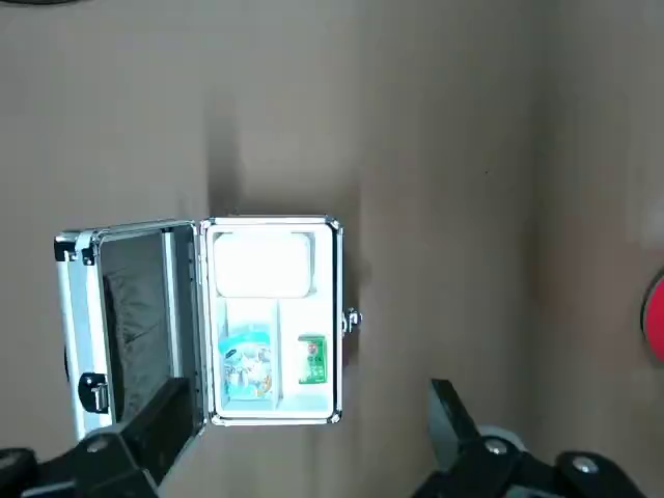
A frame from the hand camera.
The camera's distance to pixel x=53, y=128 is greater than its distance to pixel x=462, y=438 by 44.2 centimetres.
Comparing pixel x=147, y=160 and pixel x=118, y=308, the more distant object is pixel x=147, y=160.
Pixel x=471, y=31 sits 54.7 centimetres from the camera.
In camera coordinates, pixel x=479, y=393 has a depth of 62.4 centimetres.
Pixel x=118, y=308 and pixel x=147, y=160 are 27.5 centimetres apart.
Straight-line distance, pixel x=365, y=151 to pixel x=53, y=128: 43.1 centimetres.
The straight-line distance between pixel x=479, y=393 and pixel x=462, y=438 is 57.9 centimetres.
